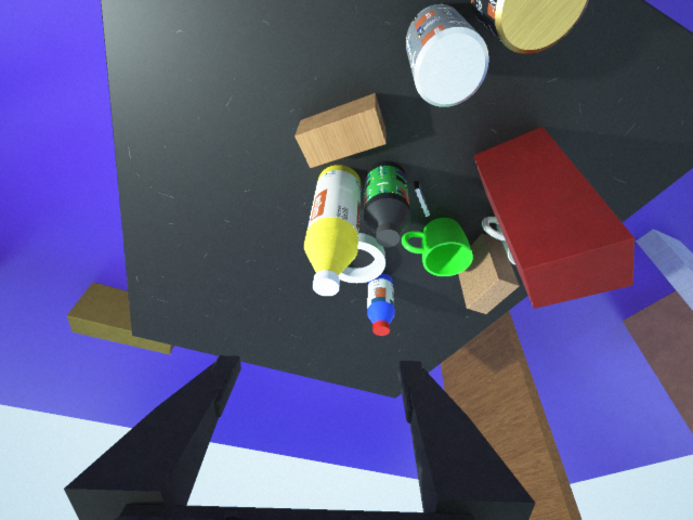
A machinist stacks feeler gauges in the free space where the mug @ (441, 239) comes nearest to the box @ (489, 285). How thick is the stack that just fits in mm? 26mm
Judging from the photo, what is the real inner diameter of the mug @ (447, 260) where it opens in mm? 70mm
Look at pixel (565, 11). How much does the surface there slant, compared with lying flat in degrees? 0°
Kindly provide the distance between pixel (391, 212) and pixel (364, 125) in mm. 113mm
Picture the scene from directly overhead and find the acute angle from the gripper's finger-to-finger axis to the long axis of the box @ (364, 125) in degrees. 22°
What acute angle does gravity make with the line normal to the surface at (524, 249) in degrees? 90°
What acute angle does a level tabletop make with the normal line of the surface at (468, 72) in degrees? 90°
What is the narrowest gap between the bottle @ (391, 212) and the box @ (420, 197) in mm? 13mm
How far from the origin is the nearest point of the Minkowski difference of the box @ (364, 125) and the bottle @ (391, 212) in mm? 47mm
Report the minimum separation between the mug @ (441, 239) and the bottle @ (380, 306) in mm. 105mm
